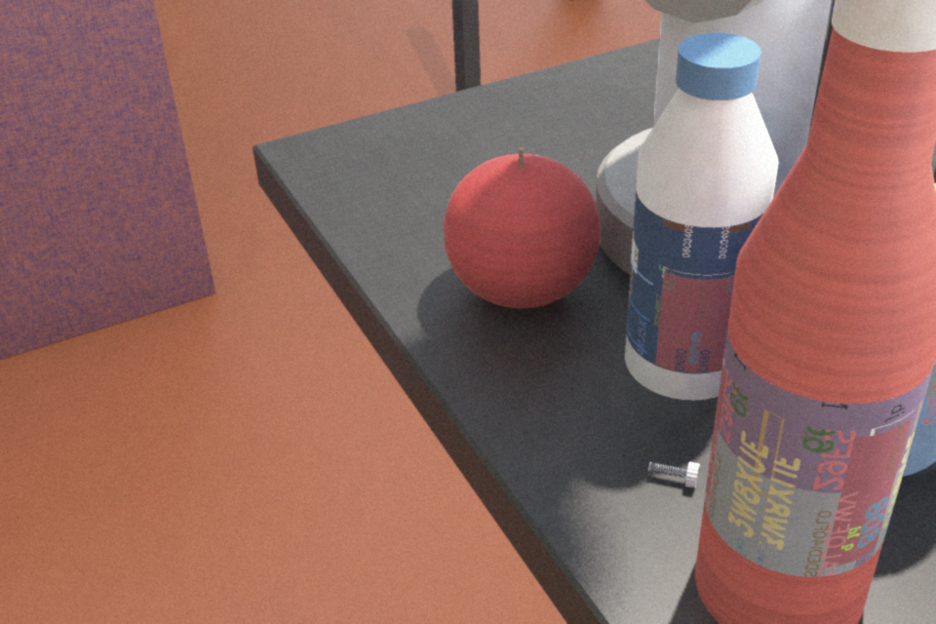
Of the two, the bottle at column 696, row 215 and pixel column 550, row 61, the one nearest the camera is the bottle at column 696, row 215.
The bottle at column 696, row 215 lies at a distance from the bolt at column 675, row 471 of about 0.3 feet.
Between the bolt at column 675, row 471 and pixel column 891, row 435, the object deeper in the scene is the bolt at column 675, row 471.
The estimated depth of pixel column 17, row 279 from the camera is 5.7 feet.
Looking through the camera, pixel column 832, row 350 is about 1.0 feet away.
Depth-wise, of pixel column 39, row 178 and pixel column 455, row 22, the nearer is pixel column 39, row 178.
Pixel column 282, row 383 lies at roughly 5.7 feet from the camera.
